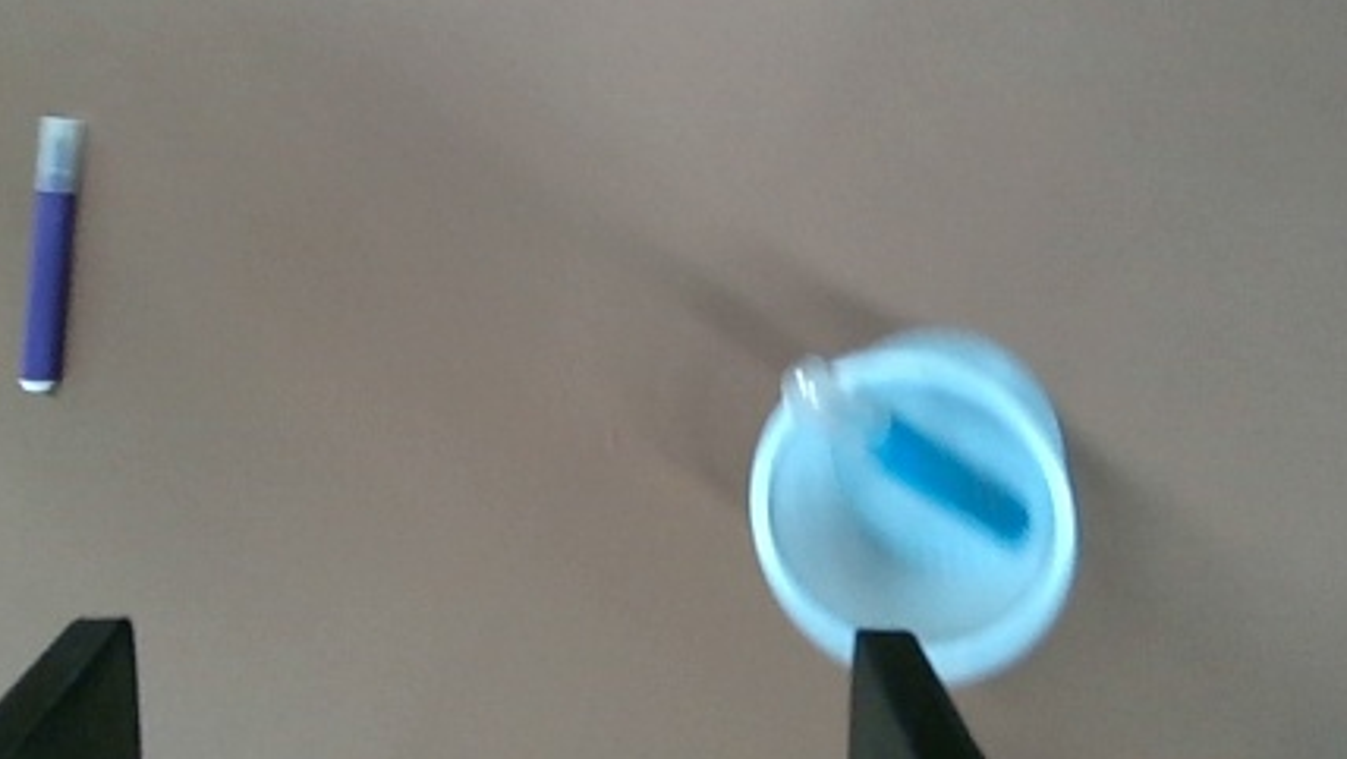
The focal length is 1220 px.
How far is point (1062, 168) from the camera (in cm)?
41.2
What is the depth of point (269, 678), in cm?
54.4
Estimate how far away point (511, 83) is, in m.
0.49
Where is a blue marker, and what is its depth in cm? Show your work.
Location: (58, 162)
Endpoints: (39, 392), (62, 116)
Apparent size = √((62 - 39)² + (392 - 116)²) = 277 px
Physical size ≈ 13.2 cm
Distance from the camera = focal length × physical size / apparent size = 1220 × 13.2 / 277 = 58.1 cm
